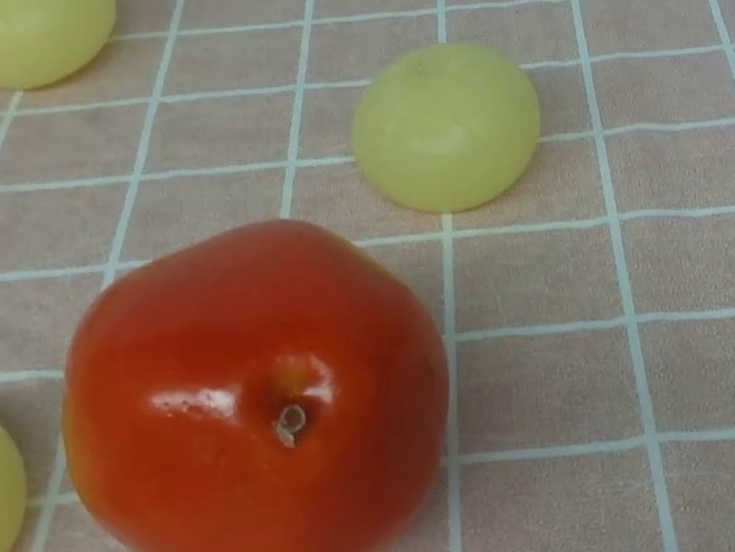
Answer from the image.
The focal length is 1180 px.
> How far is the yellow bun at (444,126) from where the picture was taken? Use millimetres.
~320 millimetres
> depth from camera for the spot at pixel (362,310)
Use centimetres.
~22.7 centimetres
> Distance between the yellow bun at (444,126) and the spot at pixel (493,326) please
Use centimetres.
~5.6 centimetres
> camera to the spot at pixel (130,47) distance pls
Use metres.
~0.429 metres
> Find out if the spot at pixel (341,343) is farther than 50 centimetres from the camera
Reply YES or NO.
NO
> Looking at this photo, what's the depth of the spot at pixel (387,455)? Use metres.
~0.225 metres
